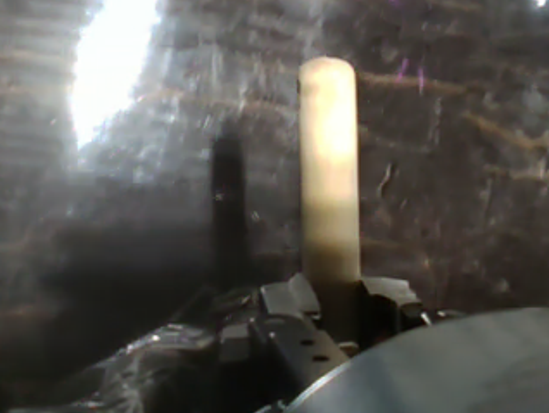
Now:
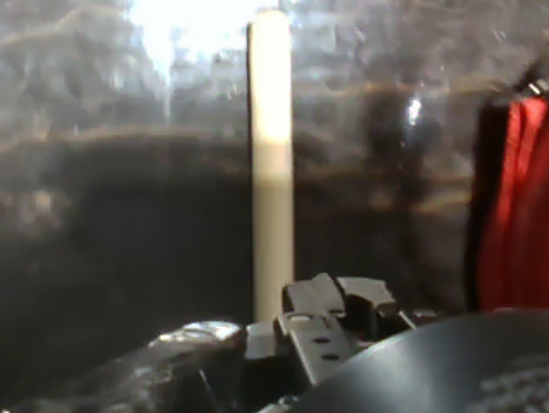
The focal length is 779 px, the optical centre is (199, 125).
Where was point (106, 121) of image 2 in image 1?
out of view
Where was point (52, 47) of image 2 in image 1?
out of view
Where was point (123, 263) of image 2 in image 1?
out of view
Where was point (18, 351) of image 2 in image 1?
out of view
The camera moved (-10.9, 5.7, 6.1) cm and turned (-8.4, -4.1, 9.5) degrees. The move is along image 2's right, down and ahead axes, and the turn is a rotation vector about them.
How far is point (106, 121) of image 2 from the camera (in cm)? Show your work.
In image 1: out of view, so can't triangulate
Estimated depth ≈ 29.6 cm
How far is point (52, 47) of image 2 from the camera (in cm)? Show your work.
In image 1: out of view, so can't triangulate
Estimated depth ≈ 29.1 cm
